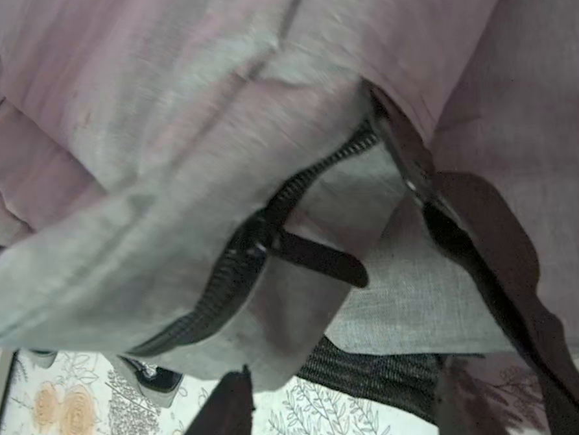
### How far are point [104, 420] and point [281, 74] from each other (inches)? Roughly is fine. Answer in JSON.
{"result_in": 11}

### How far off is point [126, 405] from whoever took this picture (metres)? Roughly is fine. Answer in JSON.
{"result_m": 0.31}

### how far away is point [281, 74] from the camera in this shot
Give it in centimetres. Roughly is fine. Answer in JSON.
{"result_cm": 10}

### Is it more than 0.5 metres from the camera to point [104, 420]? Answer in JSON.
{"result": false}

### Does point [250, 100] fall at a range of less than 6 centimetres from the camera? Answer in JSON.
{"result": false}

